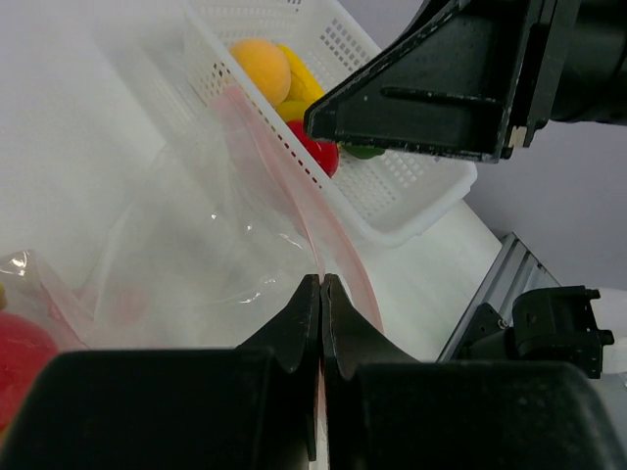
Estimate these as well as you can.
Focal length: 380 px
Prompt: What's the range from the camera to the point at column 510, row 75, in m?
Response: 0.150 m.

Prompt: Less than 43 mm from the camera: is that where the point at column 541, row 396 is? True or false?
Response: True.

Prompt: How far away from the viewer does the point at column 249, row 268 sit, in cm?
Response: 37.3 cm.

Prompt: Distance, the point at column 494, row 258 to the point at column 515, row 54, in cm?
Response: 51.4 cm.

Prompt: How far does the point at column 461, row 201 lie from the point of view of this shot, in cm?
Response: 64.7 cm.

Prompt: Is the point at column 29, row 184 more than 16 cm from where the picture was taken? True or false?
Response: True.

